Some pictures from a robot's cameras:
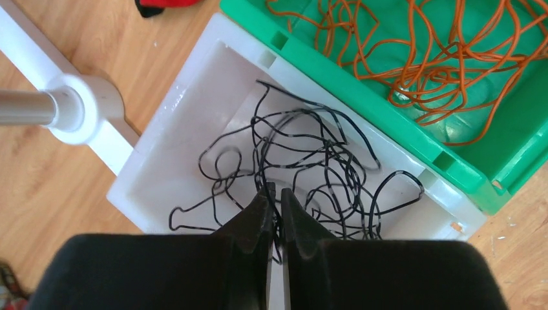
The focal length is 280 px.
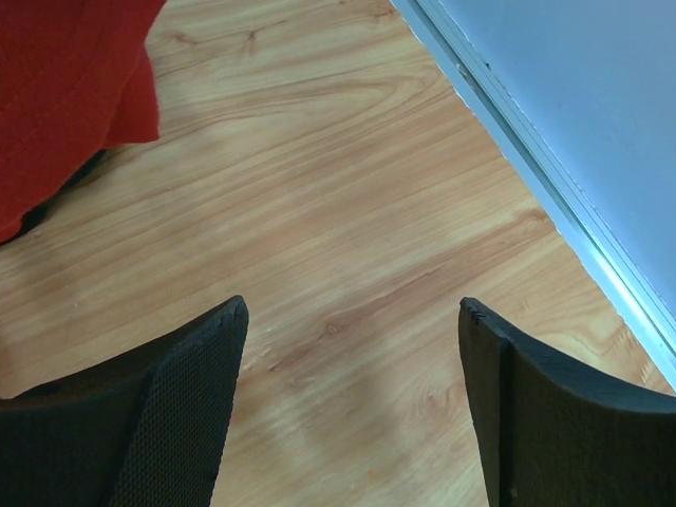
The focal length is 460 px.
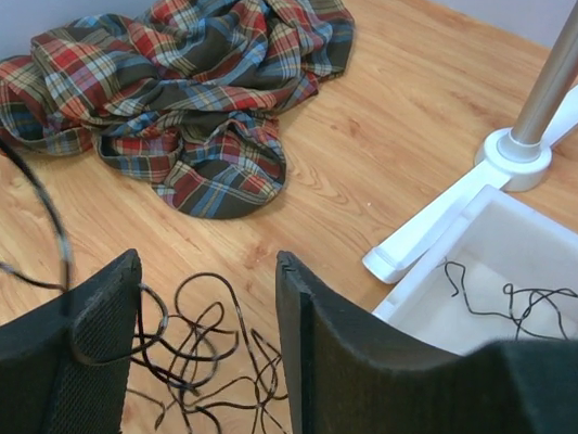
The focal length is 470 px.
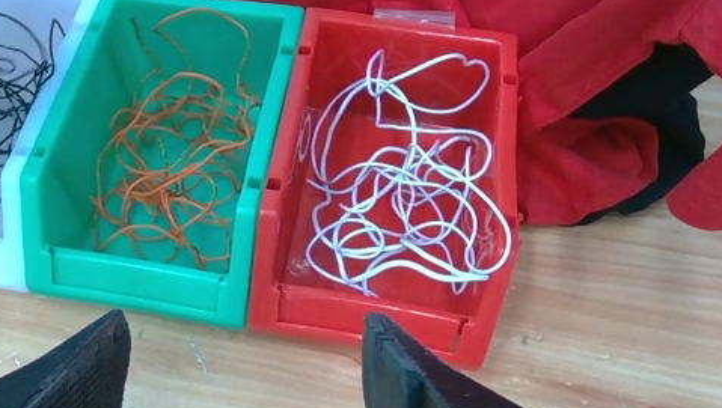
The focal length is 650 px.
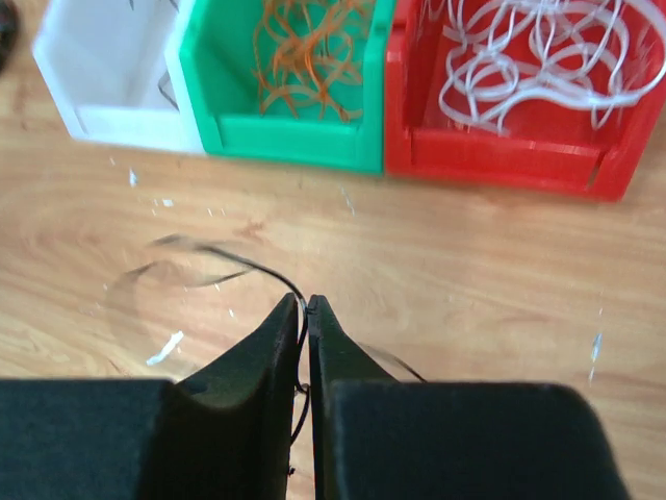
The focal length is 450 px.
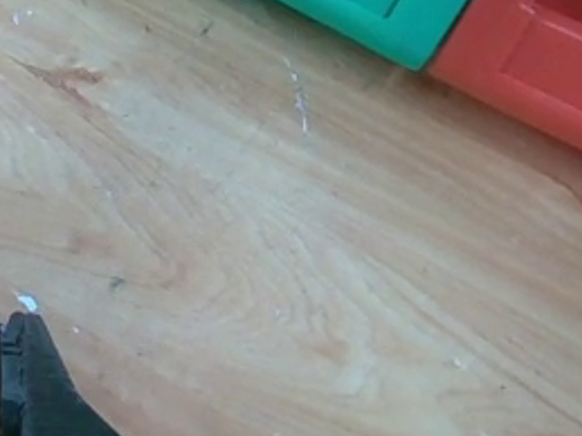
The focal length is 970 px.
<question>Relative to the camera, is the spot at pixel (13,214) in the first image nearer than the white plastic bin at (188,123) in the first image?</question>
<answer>Nope</answer>
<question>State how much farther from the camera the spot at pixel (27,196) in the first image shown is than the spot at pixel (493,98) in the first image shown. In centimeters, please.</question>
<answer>10.4cm</answer>
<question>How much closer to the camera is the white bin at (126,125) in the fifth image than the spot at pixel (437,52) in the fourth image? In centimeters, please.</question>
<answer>7.5cm</answer>
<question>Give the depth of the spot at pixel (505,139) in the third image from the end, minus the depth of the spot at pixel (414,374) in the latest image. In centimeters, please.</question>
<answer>6.0cm</answer>
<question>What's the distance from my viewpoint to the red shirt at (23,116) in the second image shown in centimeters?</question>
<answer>8.9cm</answer>
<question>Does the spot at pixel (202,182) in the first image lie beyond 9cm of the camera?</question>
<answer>Yep</answer>
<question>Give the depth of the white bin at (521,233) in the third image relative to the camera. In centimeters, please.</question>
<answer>36.2cm</answer>
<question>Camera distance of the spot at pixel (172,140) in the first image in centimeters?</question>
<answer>15.6cm</answer>
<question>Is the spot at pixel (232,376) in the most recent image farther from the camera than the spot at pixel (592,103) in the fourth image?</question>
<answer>Nope</answer>
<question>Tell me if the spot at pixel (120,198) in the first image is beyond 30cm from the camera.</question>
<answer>Nope</answer>
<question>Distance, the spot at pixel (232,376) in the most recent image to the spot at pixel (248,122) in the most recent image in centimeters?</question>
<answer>7.7cm</answer>
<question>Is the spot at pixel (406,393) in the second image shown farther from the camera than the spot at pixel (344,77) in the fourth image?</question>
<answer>Nope</answer>
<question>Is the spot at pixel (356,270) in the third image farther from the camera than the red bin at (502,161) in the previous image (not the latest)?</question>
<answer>Yep</answer>
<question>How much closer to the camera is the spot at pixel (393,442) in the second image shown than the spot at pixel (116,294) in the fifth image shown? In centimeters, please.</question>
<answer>12.6cm</answer>
